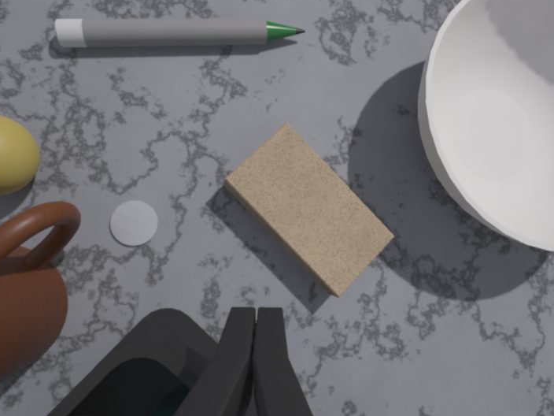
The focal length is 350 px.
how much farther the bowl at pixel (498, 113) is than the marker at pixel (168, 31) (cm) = 4.4
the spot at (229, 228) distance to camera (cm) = 21.1
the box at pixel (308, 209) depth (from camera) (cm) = 19.9
